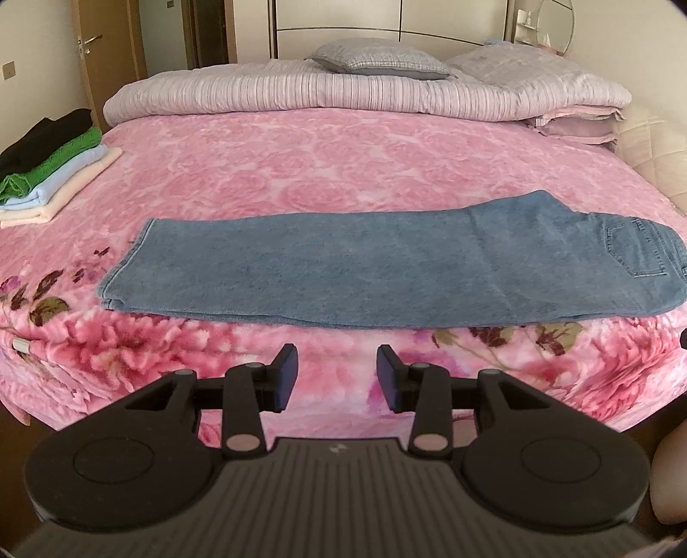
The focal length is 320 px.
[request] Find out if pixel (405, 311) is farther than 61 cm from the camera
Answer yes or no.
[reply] No
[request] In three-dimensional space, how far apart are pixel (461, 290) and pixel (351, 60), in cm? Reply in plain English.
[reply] As the crow flies, pixel (461, 290) to pixel (351, 60) is 84.2 cm.
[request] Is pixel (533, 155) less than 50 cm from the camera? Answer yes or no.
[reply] No
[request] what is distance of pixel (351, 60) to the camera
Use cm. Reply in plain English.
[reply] From where the picture was taken, pixel (351, 60) is about 83.5 cm away.
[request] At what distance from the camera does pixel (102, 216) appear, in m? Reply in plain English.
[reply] Pixel (102, 216) lies at roughly 0.466 m from the camera.
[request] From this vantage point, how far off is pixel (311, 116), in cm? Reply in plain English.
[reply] Pixel (311, 116) lies at roughly 83.4 cm from the camera.
